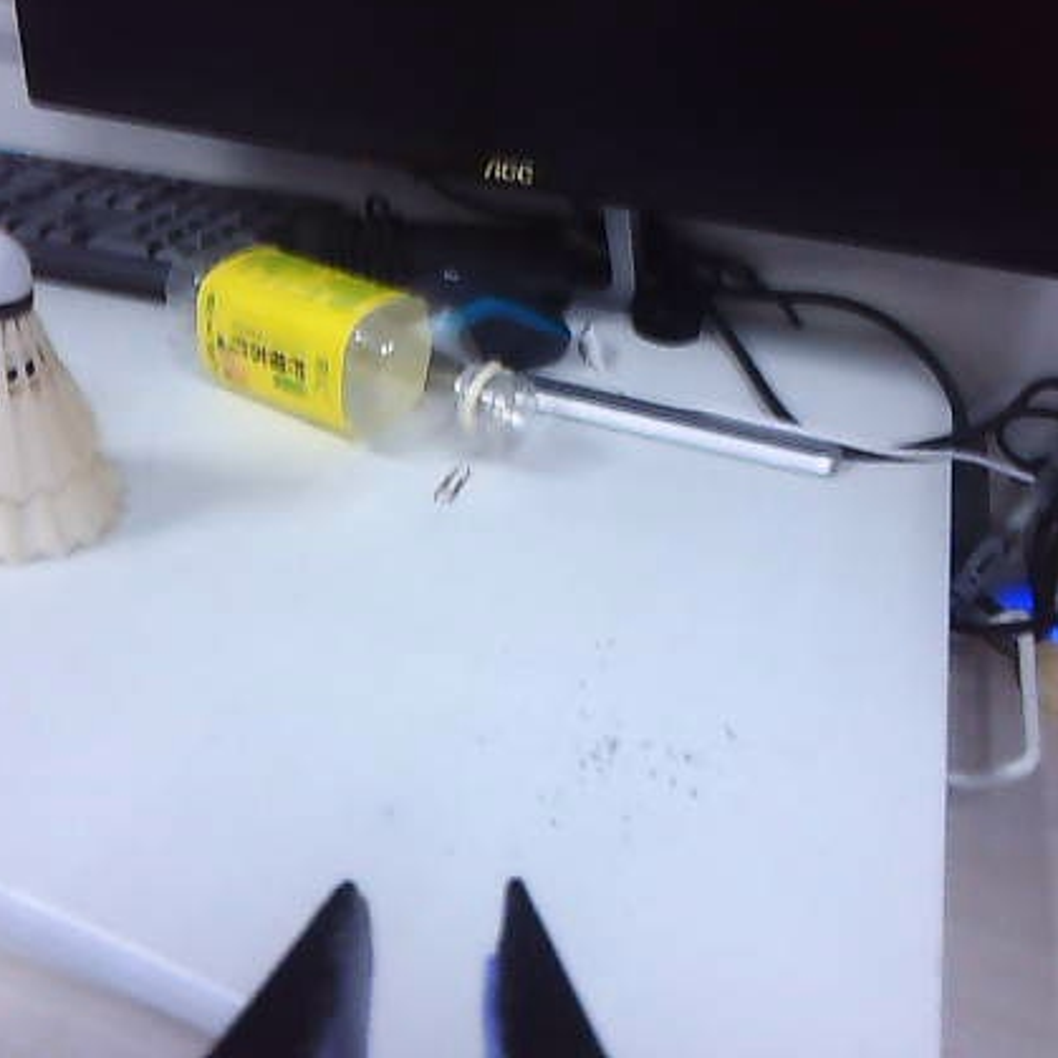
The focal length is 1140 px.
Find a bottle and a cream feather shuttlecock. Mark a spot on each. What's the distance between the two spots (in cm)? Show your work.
Bottle: at (291, 332), depth ≈ 47.6 cm
Cream feather shuttlecock: at (11, 463), depth ≈ 39.0 cm
Difference in the image plane ≈ 9.2 cm
Depth difference = 47.6 - 39.0 = 8.6 cm
Distance = √(difference in the image plane² + depth difference²) = √(9.2² + 8.6²) = 12.6 cm
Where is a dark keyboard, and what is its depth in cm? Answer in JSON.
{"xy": [99, 225], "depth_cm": 61.8}
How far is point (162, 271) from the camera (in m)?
0.582
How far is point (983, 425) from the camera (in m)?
0.539
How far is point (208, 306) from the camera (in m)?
0.498
